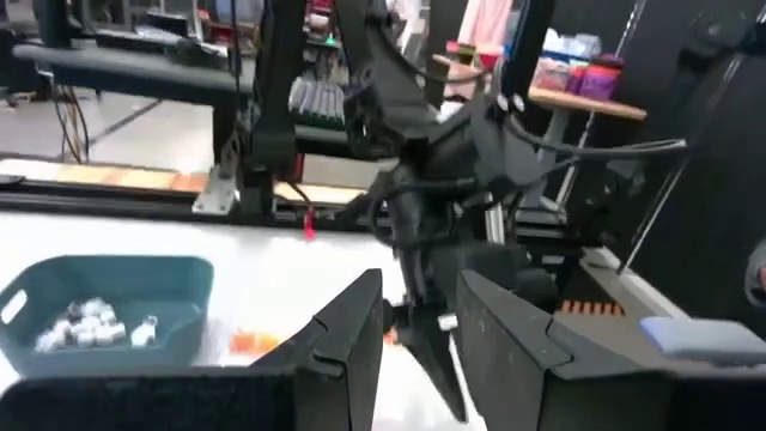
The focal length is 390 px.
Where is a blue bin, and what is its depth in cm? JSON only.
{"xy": [158, 286], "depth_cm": 39.1}
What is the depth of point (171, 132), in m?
3.199
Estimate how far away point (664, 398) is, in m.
0.037
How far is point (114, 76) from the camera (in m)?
0.766
